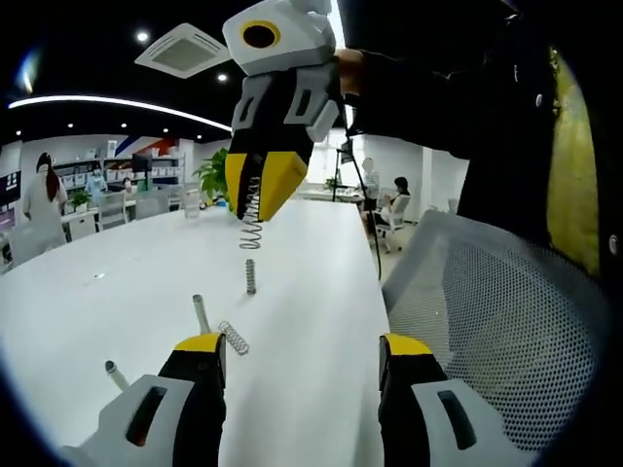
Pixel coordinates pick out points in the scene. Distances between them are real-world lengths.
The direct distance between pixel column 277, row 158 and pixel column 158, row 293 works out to 321 mm.
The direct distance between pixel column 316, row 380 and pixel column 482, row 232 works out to 261 mm.
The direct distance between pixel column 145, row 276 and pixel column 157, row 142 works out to 6539 mm.
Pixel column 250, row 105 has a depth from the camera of 137 mm.
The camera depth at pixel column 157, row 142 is 4381 mm.
